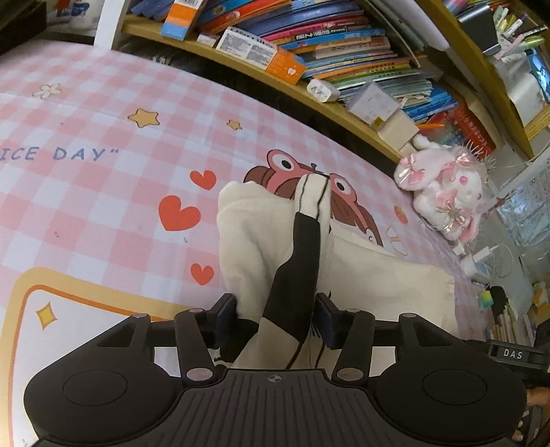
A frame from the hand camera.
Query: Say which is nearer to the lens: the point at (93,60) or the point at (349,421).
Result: point at (349,421)
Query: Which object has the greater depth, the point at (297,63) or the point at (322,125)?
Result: point at (322,125)
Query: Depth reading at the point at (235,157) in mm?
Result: 249
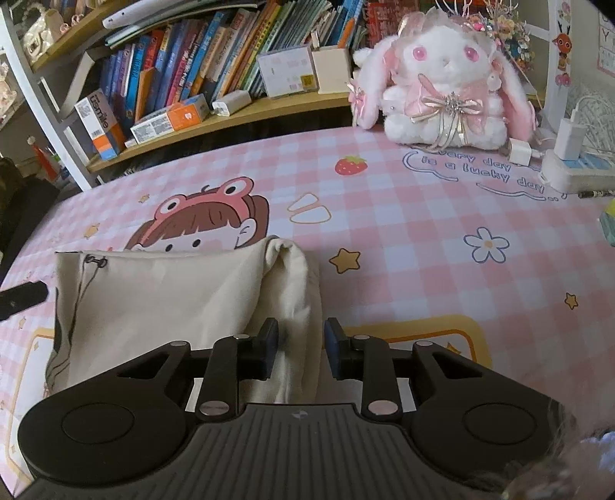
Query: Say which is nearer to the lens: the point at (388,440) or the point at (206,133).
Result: point at (388,440)
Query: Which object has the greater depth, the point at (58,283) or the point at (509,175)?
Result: point at (509,175)
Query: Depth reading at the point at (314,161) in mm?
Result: 335
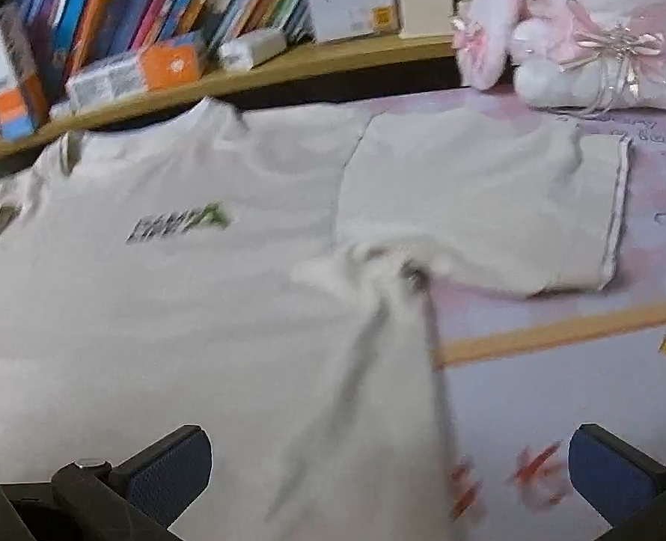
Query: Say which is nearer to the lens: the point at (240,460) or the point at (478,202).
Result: point at (240,460)
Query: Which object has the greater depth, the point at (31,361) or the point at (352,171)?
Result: point at (352,171)
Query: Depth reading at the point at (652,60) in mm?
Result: 354
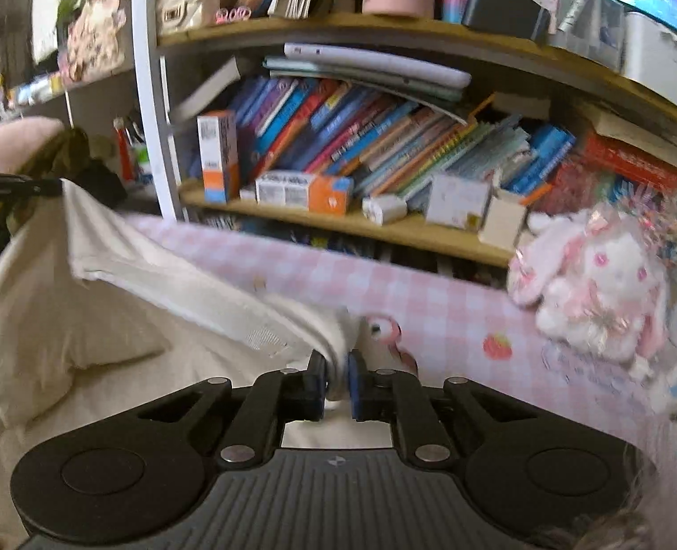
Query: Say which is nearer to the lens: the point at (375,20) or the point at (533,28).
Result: point at (533,28)
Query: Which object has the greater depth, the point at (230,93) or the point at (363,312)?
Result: point at (230,93)
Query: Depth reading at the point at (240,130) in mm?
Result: 506
